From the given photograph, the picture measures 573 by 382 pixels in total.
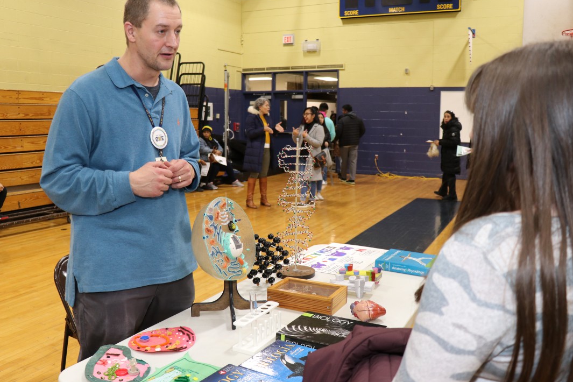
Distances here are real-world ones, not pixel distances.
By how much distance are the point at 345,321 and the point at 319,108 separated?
34.3ft

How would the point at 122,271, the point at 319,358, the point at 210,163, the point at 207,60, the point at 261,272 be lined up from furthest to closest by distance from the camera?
the point at 207,60
the point at 210,163
the point at 261,272
the point at 122,271
the point at 319,358

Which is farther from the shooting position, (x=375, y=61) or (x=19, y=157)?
(x=375, y=61)

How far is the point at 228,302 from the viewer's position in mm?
1711

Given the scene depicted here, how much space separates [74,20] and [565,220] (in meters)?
8.94

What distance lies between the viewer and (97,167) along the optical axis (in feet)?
5.46

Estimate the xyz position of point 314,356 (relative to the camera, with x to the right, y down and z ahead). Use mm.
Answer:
(59, 352, 1067)

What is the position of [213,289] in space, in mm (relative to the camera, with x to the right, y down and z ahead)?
(-592, 799, 4058)

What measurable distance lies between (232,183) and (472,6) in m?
6.42

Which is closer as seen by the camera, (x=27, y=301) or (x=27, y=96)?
(x=27, y=301)

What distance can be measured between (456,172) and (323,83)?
502 centimetres

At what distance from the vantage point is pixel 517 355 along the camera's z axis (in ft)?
2.16

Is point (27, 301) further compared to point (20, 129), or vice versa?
point (20, 129)

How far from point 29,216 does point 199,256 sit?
5715mm

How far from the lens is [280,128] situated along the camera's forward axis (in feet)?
23.6

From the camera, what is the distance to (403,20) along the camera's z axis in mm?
11284

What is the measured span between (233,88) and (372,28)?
146 inches

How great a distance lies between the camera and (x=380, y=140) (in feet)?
39.1

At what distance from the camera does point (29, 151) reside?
7.09 meters

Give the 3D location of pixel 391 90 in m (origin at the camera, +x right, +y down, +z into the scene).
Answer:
(2.46, -2.34, 11.60)

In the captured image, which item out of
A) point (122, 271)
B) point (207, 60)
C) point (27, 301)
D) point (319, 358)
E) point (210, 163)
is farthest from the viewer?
point (207, 60)

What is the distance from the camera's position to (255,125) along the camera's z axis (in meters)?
7.34

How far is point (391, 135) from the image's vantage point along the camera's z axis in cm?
1177
